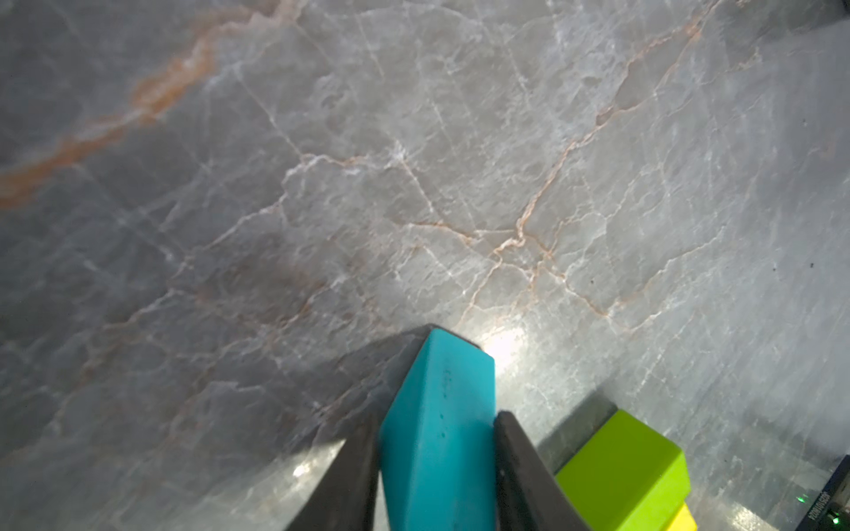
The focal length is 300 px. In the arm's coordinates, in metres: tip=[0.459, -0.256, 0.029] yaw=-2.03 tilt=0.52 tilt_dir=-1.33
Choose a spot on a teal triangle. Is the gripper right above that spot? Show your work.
Teal triangle: at (437, 451)
Going straight down, the gripper lands at: (429, 430)
Offset right in the image ≈ -0.005 m (measured parallel to the ground, though from here the point appears right of the landing spot)
Offset up in the image ≈ 0.008 m (measured parallel to the ground, though from here the point appears below the landing spot)
Image right, in the arm's axes = (cos(yaw), sin(yaw)) = (cos(-2.03), sin(-2.03)) = (-0.443, -0.896)
Image up, in the arm's axes = (-sin(yaw), cos(yaw)) = (0.896, -0.443)
Move = offset right × image right + offset up × image up = -0.005 × (-0.443, -0.896) + 0.008 × (0.896, -0.443) = (0.009, 0.001) m
Goal = tip + move = (0.459, -0.256) + (0.009, 0.001) = (0.468, -0.255) m
Length of the move = √(0.009² + 0.001²) = 0.009 m
Lined up (within 0.02 m)? 0.009 < 0.02, so yes
